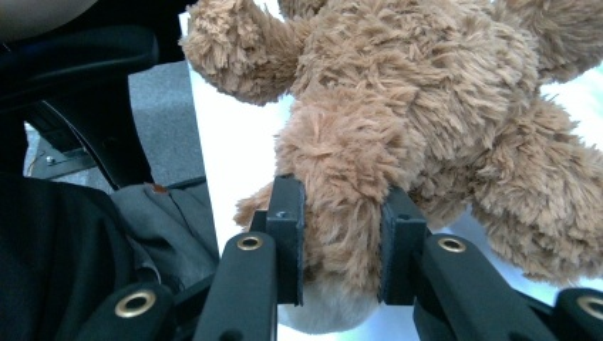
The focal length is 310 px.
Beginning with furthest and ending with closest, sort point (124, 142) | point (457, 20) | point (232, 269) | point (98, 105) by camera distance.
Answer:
1. point (124, 142)
2. point (98, 105)
3. point (457, 20)
4. point (232, 269)

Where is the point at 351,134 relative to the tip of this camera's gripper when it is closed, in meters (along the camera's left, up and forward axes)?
(-0.006, 0.018, -0.019)

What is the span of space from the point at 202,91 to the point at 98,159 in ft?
0.884

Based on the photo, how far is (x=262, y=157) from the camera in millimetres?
295

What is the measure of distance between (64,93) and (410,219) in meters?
0.437

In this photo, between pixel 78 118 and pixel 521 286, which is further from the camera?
pixel 78 118

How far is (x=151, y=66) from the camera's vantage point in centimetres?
37.9

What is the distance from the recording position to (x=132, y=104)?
4.598 ft

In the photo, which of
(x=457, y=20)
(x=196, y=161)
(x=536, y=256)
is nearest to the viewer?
(x=457, y=20)

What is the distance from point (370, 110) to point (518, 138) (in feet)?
0.240

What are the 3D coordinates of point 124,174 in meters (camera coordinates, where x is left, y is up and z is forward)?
(0.295, -0.006, 0.513)

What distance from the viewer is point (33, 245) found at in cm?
25.5

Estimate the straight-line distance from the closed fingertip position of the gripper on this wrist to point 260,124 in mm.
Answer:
219

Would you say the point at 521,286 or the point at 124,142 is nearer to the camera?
the point at 521,286

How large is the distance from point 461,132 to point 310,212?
59 mm

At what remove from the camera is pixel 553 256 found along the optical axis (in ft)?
0.412

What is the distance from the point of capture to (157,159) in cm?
119.7

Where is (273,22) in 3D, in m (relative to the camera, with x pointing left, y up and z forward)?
(0.015, 0.080, 0.165)

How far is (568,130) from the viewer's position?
0.122 m

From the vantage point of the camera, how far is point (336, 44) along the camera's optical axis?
11.8cm

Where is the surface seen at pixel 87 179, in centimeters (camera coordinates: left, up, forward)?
(80.9, -3.5, 116.1)

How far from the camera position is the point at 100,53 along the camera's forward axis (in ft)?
1.178

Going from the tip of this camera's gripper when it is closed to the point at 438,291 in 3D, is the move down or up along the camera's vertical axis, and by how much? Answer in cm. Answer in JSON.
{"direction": "down", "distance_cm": 1.8}

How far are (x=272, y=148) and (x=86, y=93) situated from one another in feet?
0.882

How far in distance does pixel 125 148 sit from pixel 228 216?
1.040 feet

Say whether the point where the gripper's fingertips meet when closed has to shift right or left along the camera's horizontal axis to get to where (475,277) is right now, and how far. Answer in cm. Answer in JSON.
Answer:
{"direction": "right", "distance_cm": 2.5}

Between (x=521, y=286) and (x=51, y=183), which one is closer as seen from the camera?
(x=521, y=286)
